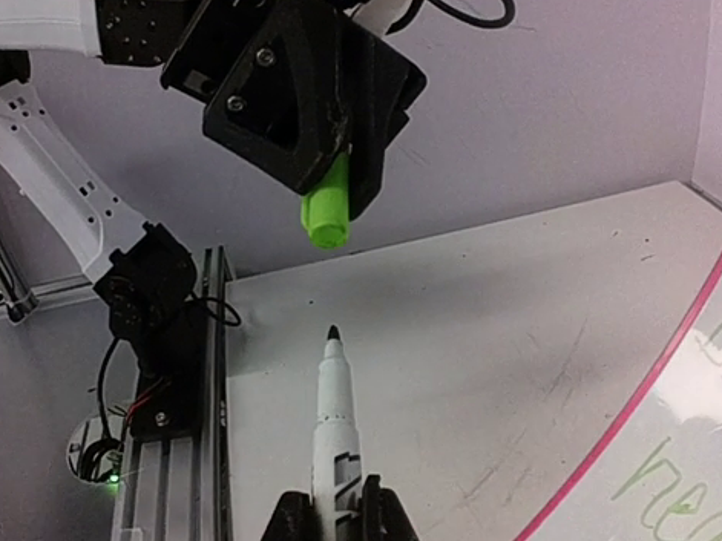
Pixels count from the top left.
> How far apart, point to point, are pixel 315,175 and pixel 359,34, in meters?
approx. 0.068 meters
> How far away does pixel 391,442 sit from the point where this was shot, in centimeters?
approx. 44.0 centimeters
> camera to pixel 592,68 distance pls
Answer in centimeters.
approx. 63.2 centimeters
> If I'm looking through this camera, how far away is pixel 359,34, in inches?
approx. 7.0 inches
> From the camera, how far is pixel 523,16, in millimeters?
approx. 577 millimeters
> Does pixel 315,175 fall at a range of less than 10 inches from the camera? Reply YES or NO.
YES
